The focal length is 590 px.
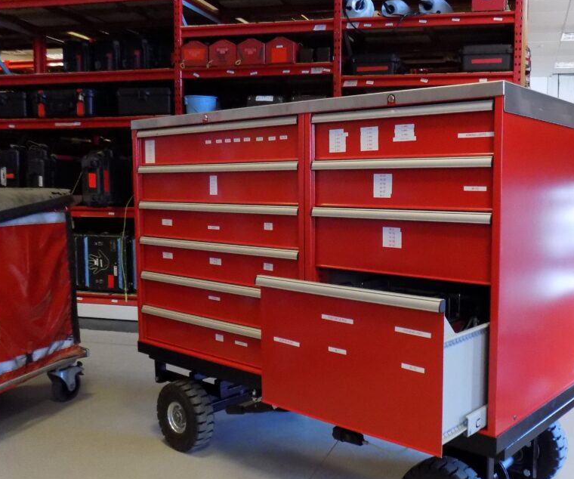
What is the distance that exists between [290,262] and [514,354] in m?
0.88

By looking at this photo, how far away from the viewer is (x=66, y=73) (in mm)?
5248

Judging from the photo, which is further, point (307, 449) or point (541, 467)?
point (307, 449)

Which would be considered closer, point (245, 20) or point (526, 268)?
point (526, 268)

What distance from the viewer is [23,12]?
5.67 metres

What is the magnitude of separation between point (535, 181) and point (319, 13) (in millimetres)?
4709

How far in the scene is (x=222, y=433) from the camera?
9.32ft

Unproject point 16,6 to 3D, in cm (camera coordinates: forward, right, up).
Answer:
(539, -243, 210)

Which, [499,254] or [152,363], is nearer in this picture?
[499,254]

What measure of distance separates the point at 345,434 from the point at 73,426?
1634 mm

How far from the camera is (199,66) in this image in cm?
492

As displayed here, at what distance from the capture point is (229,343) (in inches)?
98.9

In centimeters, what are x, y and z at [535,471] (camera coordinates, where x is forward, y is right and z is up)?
(222, 95, -89)

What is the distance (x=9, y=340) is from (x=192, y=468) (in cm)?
118

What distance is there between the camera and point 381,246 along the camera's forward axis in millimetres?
1947

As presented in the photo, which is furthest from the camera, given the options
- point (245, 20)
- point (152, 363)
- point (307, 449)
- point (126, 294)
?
point (245, 20)

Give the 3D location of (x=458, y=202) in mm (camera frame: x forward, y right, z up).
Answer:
(1753, 516, 110)

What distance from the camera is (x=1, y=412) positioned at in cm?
318

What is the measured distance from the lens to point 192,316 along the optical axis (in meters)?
2.64

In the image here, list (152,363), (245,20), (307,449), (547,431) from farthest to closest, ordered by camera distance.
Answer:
1. (245,20)
2. (152,363)
3. (307,449)
4. (547,431)

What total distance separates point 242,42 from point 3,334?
3009 millimetres

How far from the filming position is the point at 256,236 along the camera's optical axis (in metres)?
2.39

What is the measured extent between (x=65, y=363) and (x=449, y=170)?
2.43 metres
